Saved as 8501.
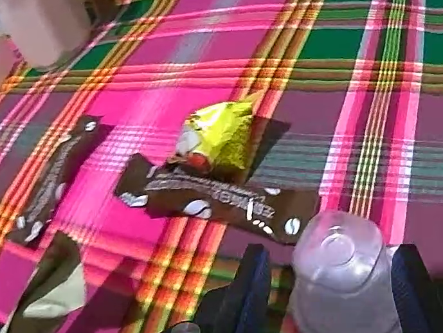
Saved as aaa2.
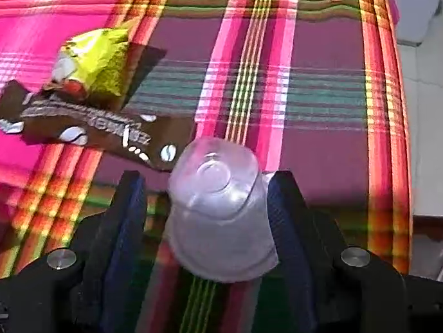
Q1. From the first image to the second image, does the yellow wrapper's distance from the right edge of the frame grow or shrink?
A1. grow

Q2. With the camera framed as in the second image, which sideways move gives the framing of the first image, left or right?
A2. left

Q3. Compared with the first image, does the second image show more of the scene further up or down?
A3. down

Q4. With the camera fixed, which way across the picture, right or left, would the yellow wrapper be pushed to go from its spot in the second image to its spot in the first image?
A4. right

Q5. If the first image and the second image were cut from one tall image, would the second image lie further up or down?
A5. down

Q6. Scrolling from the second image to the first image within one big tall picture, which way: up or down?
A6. up

